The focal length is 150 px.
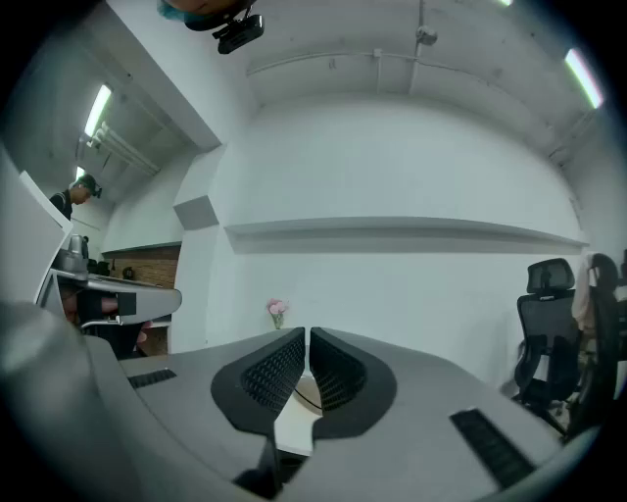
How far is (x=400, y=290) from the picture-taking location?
29.69 inches

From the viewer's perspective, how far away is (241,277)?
91.2cm

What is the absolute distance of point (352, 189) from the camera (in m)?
0.75

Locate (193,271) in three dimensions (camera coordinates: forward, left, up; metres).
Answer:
(0.793, 0.755, -0.124)

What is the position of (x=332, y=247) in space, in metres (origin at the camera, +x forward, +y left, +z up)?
(0.867, -0.121, 0.024)

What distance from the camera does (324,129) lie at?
909 millimetres

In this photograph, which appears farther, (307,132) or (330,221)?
(307,132)

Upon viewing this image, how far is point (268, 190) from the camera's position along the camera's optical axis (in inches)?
33.18

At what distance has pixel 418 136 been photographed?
2.556 feet

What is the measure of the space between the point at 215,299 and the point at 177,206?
689mm

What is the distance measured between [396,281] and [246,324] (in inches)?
37.09

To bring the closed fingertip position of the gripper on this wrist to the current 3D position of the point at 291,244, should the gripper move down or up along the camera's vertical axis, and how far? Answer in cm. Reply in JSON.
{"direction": "up", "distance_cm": 9.6}

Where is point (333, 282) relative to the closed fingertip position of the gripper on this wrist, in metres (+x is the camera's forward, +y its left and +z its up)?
(0.714, -0.129, -0.124)

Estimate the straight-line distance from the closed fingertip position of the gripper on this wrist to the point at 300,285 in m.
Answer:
0.75

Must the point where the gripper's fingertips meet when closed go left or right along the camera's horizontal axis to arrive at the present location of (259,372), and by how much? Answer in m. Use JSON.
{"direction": "left", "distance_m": 0.020}

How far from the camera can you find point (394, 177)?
732 millimetres

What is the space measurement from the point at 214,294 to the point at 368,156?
1.27 meters

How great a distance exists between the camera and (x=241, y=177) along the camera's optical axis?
0.92 m

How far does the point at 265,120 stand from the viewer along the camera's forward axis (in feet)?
3.52

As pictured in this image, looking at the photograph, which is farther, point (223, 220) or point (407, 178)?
point (223, 220)

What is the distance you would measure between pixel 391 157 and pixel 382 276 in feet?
2.42

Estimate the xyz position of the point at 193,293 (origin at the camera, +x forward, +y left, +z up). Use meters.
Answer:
(0.754, 0.732, -0.260)

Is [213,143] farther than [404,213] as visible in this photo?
Yes

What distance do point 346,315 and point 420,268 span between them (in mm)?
522

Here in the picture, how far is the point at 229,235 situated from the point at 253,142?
2.606 feet
